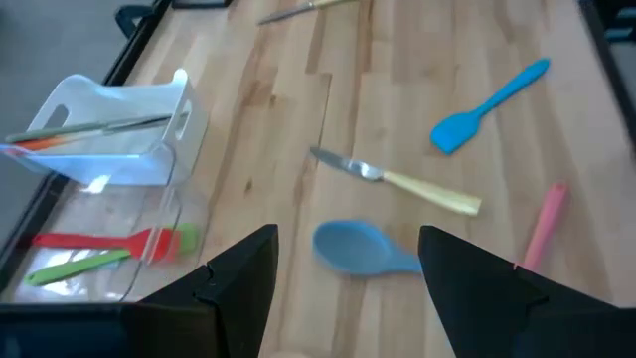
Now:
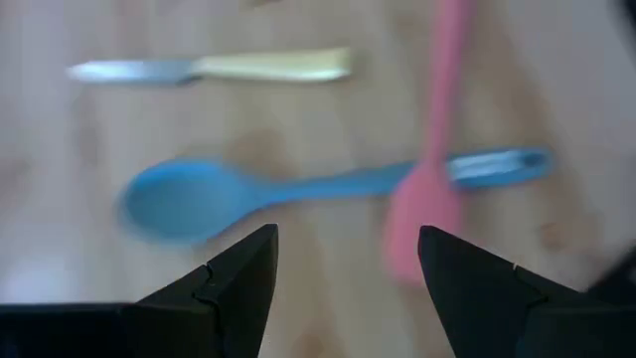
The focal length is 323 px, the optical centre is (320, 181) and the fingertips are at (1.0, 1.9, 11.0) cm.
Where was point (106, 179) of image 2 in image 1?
[309, 217]
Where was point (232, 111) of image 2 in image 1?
[396, 207]
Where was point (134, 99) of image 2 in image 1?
[340, 179]
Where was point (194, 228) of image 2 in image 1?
[352, 265]
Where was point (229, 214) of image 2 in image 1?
[375, 265]
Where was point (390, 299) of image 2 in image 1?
out of view
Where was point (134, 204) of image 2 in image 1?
[320, 238]
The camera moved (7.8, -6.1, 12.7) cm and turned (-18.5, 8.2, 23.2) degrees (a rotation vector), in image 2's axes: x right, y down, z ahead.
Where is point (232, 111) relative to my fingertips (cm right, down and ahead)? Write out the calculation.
Same point in image 1: (396, 207)
Lens distortion: small
Without the rotation = (396, 207) rotated by (18.5, -8.2, -23.2) degrees = (334, 81)
Disparity in x = 334 − 232 = 102 px
Pixels from centre = 334 − 320 = 14 px
Depth = (focal length × move right − pixels from centre × move ahead) ÷ disparity = (323 × 7.8 − 14 × 12.7) ÷ 102 = (2519.4 − 177.8) ÷ 102 = 2341.6 ÷ 102 = 23.0 cm
Right of the camera = (x − centre x) × depth ÷ focal length = (232 − 320) × 23.0 ÷ 323 = -6.3 cm
Down from the camera = (y − centre y) × depth ÷ focal length = (111 − 181) × 23.0 ÷ 323 = -5.0 cm
From the fingertips = (right, down, depth) − fingertips = (-6.3, -5.0, 23.0) − (1.0, 1.9, 11.0) = (-7.3, -6.9, 12.0) cm
If I closed now, would that point be between the fingertips? no
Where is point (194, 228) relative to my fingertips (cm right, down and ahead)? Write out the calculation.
Same point in image 1: (352, 265)
Lens distortion: small
Without the rotation = (352, 265) rotated by (18.5, -8.2, -23.2) degrees = (315, 152)
Disparity in x = 315 − 194 = 121 px
Pixels from centre = 315 − 320 = -5 px
Depth = (focal length × move right − pixels from centre × move ahead) ÷ disparity = (323 × 7.8 − (-5) × 12.7) ÷ 121 = (2519.4 − (-63.5)) ÷ 121 = 2582.9 ÷ 121 = 21.3 cm
Right of the camera = (x − centre x) × depth ÷ focal length = (194 − 320) × 21.3 ÷ 323 = -8.3 cm
Down from the camera = (y − centre y) × depth ÷ focal length = (228 − 181) × 21.3 ÷ 323 = 3.1 cm
From the fingertips = (right, down, depth) − fingertips = (-8.3, 3.1, 21.3) − (1.0, 1.9, 11.0) = (-9.3, 1.2, 10.3) cm
If I closed now, would that point be between the fingertips? no
